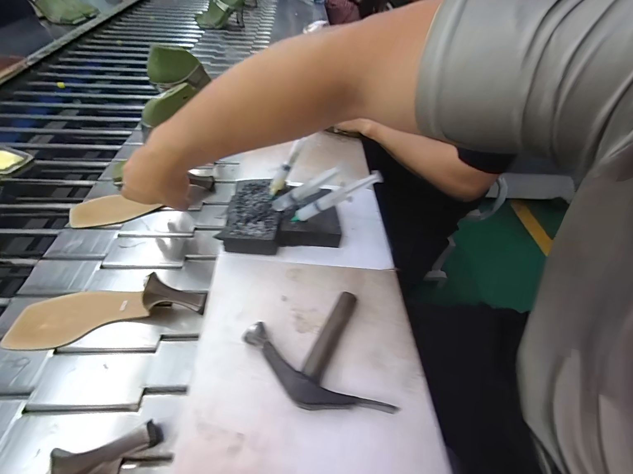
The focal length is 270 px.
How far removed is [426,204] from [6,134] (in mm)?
1093

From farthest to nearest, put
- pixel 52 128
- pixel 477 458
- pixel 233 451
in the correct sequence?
pixel 52 128
pixel 477 458
pixel 233 451

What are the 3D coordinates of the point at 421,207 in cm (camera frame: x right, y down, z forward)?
(32.2, -9.2, 83.4)

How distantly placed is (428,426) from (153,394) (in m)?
0.309

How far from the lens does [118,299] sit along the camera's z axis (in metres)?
0.388

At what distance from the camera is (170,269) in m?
0.431

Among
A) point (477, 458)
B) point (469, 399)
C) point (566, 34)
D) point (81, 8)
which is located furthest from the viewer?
point (81, 8)

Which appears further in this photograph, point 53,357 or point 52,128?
point 52,128

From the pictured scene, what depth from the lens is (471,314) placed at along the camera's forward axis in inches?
19.65

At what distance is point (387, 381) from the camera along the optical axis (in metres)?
0.296

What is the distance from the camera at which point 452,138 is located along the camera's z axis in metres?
0.222

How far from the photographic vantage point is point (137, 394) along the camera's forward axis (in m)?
0.321

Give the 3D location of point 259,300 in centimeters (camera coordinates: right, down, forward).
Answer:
(-7.3, 8.2, 34.7)

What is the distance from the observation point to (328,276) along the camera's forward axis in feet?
1.227

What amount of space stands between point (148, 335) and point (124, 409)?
0.279 feet

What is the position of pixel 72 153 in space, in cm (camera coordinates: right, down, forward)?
(-54.7, -18.6, 60.8)

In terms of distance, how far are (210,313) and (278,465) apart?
0.172 metres

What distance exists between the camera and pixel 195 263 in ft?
1.451

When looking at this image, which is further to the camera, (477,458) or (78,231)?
(78,231)

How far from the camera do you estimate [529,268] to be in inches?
32.71

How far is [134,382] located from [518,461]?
536mm

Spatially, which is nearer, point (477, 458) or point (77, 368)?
point (77, 368)

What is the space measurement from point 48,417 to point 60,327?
11.0 cm
